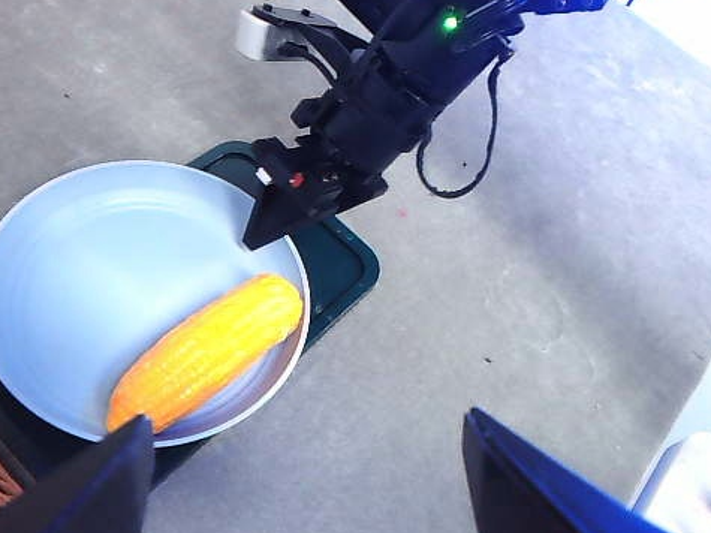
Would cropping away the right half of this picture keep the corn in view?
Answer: yes
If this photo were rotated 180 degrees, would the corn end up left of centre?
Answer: no
